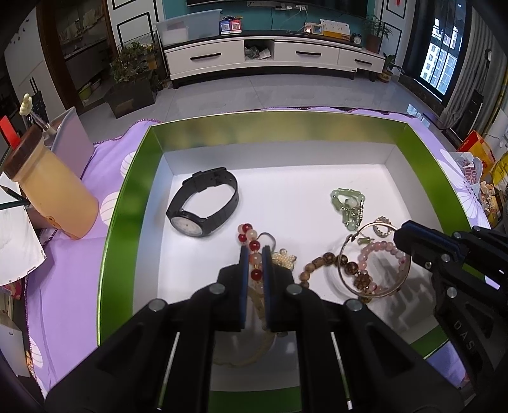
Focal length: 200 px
Before I do anything, I need to know how wide the black wristwatch @ (187,222) is. Tell me briefly. About 2.9in.
Give the depth of the green-rimmed box @ (297,155) relative to the camera. Tell me briefly. I'd estimate 7.9in.
What's the spatial distance between the green-rimmed box @ (297,155) and the black wristwatch @ (187,222)? Tell me briefly. The distance is about 5.1in.
